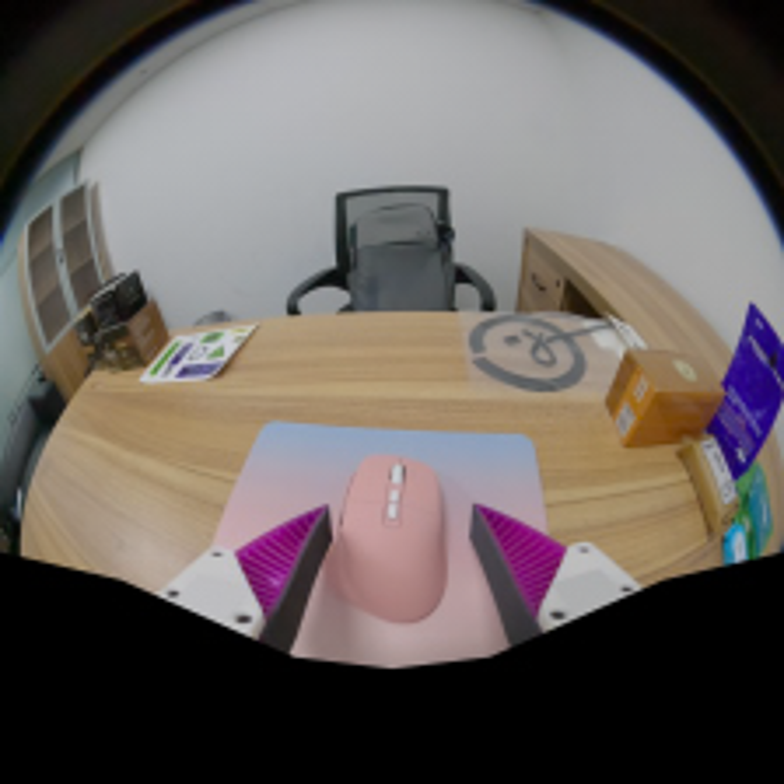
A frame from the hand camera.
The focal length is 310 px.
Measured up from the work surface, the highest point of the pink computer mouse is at 36 mm.
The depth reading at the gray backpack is 903 mm.
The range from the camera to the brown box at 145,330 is 410 mm.
